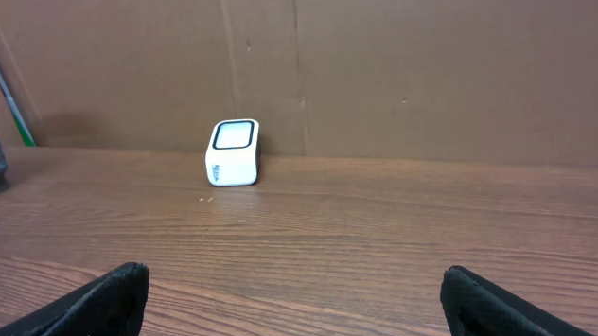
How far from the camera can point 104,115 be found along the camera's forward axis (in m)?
0.771

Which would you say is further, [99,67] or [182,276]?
[99,67]

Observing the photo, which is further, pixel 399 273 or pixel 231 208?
pixel 231 208

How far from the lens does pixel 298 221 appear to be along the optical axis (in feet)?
1.462

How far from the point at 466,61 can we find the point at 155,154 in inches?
26.65

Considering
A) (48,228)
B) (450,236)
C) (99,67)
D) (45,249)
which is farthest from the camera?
(99,67)

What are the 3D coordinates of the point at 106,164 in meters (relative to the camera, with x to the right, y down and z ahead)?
(-0.441, -0.009, 0.695)

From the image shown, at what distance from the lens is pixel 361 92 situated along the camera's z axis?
57.5cm

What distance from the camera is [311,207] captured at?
0.475 metres

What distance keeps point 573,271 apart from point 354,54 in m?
0.431

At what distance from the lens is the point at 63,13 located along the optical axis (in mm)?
674

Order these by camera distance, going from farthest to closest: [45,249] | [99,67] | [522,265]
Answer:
[99,67]
[45,249]
[522,265]

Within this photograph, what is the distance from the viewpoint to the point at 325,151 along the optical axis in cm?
64.9

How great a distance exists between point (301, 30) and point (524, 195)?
456mm

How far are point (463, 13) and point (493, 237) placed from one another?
34.3 cm

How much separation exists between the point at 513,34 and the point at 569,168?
0.255 metres

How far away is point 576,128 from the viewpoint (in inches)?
20.03

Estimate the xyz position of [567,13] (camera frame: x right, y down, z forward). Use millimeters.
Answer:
(391, -225, 447)

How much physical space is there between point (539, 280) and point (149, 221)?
19.91 inches

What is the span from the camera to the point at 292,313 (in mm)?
303

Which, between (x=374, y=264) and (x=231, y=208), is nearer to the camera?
(x=374, y=264)

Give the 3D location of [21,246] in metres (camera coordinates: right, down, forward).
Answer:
(-0.397, 0.112, 0.432)

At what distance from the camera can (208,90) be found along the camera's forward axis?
25.88 inches
